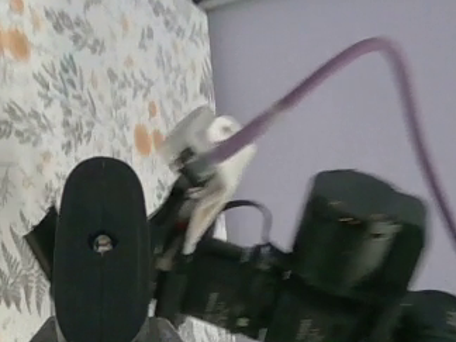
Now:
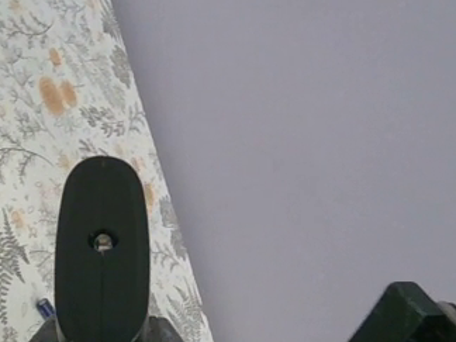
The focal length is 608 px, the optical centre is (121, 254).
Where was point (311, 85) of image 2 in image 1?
[371, 172]
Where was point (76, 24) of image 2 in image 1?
[177, 83]
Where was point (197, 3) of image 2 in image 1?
[286, 83]
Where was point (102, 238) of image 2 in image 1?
moved
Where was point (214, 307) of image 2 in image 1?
out of view
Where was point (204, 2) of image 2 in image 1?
[292, 83]
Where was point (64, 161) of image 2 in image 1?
hidden
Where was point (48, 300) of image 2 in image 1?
hidden
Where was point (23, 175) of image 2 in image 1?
hidden
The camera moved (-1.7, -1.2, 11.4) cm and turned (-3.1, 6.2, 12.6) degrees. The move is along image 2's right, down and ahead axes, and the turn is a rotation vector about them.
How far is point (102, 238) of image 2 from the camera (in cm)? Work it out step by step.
Same point in image 1: it moved, so can't triangulate
Estimated depth ~ 9.8 cm
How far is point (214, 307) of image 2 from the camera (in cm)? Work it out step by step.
Same point in image 1: out of view, so can't triangulate
Estimated depth ~ 84.6 cm
